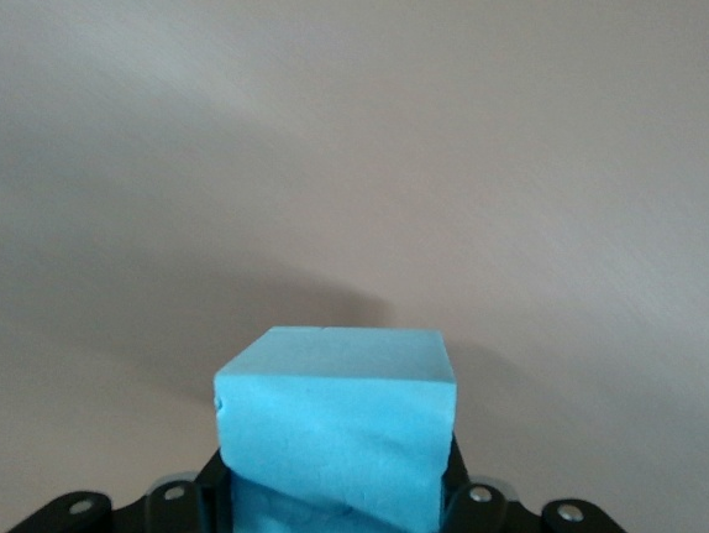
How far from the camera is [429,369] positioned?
122mm

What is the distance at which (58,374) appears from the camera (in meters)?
0.227

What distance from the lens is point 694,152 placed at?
198 millimetres

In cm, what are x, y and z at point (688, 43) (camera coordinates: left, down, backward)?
(-13.8, -9.2, -19.4)

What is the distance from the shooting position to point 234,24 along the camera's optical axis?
20.4 cm

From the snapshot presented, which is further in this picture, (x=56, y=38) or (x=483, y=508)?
(x=56, y=38)

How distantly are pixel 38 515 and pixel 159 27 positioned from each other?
18.5 centimetres

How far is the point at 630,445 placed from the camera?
0.213 meters

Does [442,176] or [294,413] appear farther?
[442,176]

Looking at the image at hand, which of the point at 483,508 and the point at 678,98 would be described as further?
the point at 678,98

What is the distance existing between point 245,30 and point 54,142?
9.6cm

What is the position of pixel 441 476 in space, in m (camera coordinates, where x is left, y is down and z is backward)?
(-0.022, 0.052, -0.116)

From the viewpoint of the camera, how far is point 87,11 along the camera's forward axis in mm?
208

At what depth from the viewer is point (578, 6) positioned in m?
0.195

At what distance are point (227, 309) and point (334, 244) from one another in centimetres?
5.7

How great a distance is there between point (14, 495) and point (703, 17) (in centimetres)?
37.9

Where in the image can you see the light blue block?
(332, 407)

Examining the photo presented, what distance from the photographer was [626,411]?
0.696ft
